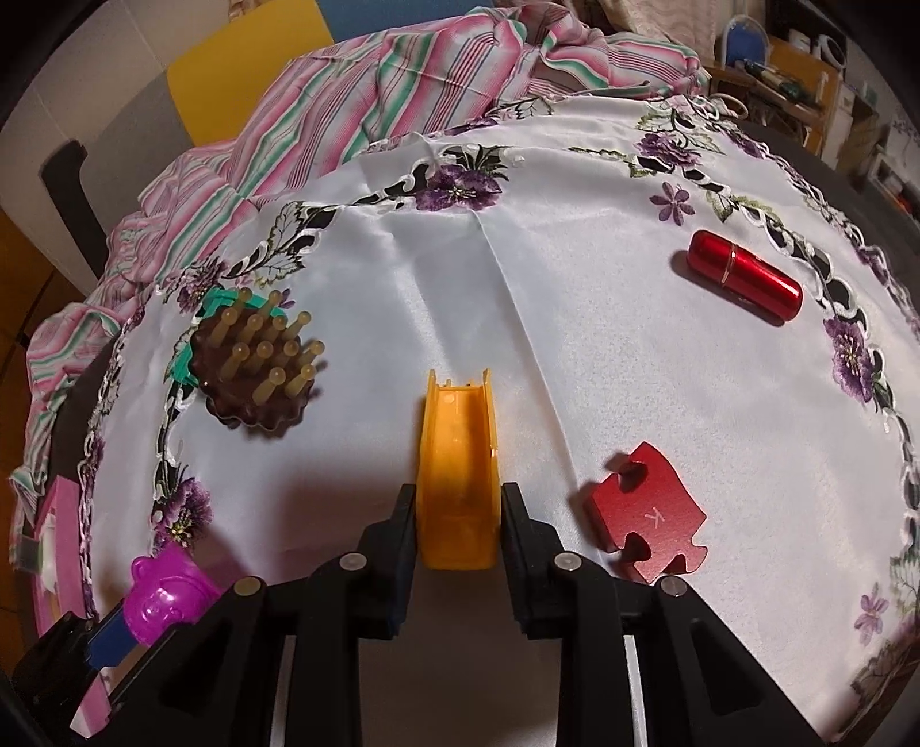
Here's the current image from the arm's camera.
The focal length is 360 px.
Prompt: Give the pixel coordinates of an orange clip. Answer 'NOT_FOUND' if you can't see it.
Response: x=457, y=460

